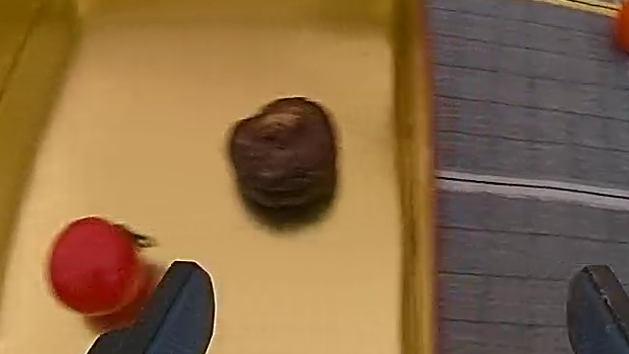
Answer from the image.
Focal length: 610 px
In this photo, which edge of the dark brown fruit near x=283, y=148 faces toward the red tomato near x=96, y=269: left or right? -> Left
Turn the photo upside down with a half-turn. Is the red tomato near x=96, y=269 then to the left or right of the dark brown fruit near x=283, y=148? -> Right
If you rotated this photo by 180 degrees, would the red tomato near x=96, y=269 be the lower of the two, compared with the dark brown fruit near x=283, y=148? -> No
